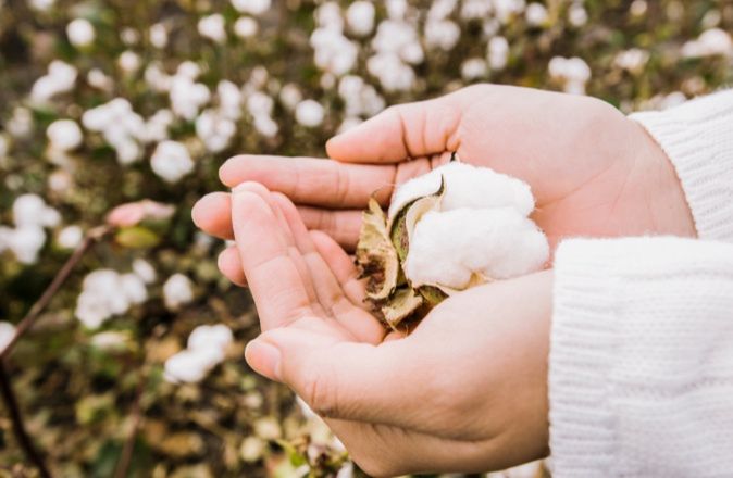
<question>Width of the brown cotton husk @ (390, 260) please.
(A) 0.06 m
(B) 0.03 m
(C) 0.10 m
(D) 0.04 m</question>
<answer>D</answer>
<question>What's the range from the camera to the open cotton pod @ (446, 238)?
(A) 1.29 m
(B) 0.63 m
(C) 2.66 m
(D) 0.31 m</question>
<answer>D</answer>
